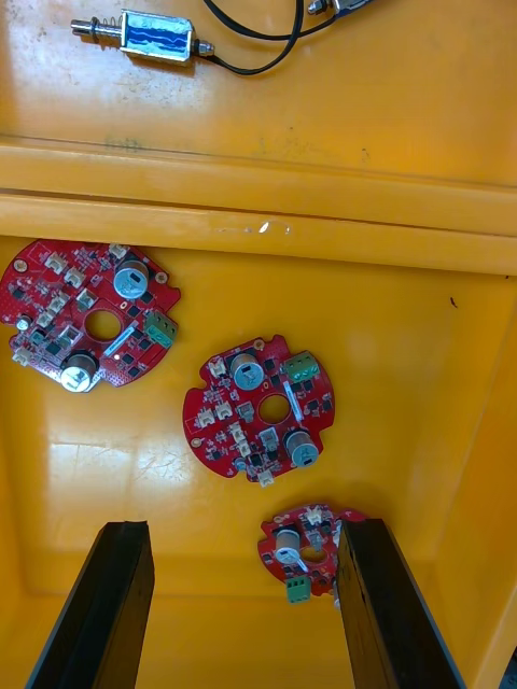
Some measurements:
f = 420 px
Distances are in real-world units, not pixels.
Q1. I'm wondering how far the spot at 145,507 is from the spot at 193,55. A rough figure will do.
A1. 27 centimeters

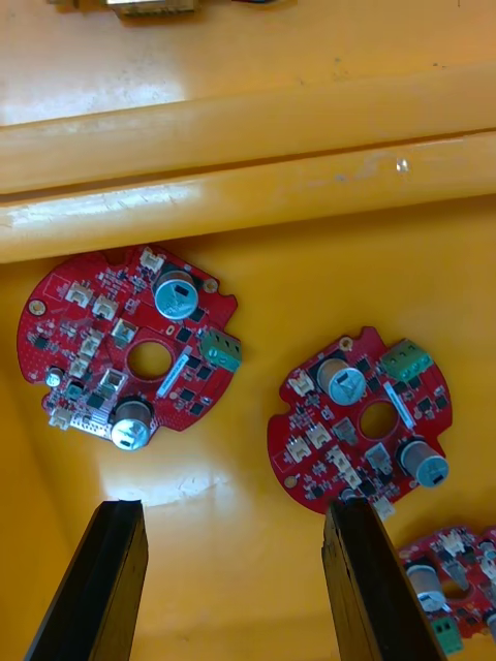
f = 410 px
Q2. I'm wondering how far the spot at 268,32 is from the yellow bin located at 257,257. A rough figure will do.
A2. 8 centimeters

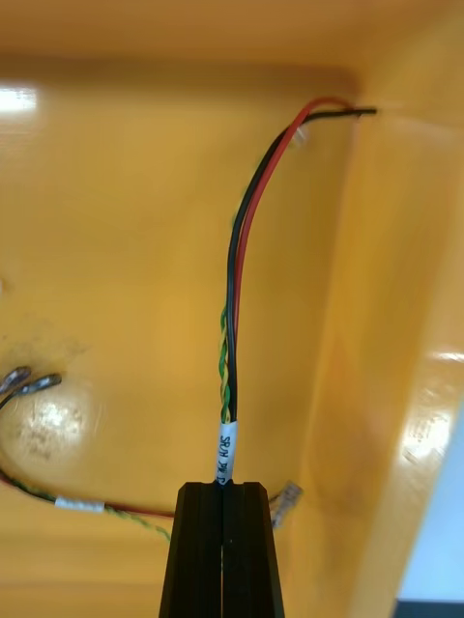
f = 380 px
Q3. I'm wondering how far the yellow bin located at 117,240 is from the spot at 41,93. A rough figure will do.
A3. 5 centimeters

